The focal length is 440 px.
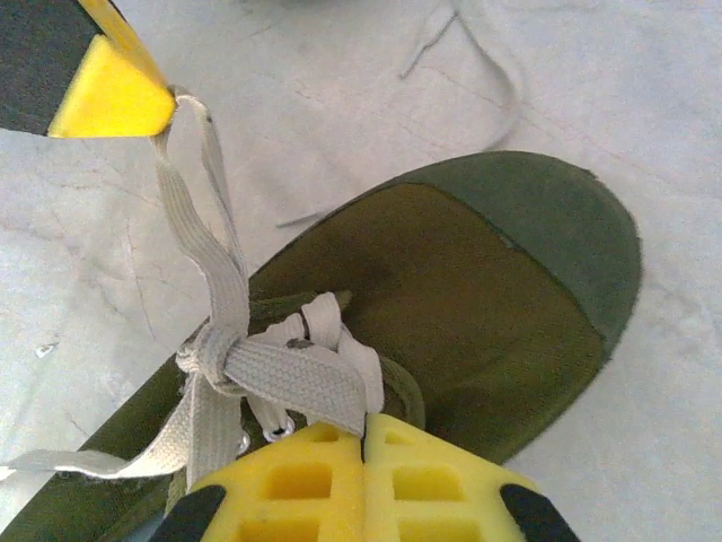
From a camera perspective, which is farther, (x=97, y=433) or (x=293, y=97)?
(x=293, y=97)

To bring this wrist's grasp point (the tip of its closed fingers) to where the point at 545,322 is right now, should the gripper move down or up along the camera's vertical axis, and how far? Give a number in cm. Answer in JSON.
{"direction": "up", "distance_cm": 2.0}

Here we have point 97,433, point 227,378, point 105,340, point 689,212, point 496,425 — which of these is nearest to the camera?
point 227,378

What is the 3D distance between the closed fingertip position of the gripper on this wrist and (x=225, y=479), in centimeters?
3.4

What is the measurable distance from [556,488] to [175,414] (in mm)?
132

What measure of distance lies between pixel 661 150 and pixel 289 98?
0.163 metres

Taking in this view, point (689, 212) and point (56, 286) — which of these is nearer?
point (689, 212)

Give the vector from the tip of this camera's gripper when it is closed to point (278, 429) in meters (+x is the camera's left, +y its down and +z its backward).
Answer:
(0.022, 0.006, -0.023)

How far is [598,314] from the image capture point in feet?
0.439

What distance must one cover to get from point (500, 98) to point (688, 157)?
0.078 meters

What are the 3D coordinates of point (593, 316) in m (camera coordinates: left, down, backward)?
(-0.072, 0.013, -0.133)

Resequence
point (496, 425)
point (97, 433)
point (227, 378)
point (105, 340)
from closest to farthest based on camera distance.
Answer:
point (227, 378) → point (496, 425) → point (97, 433) → point (105, 340)

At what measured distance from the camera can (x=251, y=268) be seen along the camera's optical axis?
0.194 meters

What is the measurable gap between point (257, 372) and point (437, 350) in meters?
0.065

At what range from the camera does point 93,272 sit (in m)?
0.206

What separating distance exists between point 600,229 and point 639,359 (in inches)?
2.23

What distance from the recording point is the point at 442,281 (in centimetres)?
14.2

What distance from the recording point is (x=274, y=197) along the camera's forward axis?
201 millimetres

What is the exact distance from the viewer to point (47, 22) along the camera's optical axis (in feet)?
0.378

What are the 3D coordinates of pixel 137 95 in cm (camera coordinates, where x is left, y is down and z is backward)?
(6.9, -5.6, -13.8)

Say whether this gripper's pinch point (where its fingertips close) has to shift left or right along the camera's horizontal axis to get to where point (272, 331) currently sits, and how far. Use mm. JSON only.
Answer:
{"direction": "left", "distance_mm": 23}

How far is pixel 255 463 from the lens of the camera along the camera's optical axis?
71mm

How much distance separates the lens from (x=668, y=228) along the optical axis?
0.560 ft

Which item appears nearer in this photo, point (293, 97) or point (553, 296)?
point (553, 296)

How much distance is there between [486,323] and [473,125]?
10.0cm

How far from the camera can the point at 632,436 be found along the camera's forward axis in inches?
6.13

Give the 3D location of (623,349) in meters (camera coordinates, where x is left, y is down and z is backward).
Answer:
(-0.099, 0.028, -0.163)
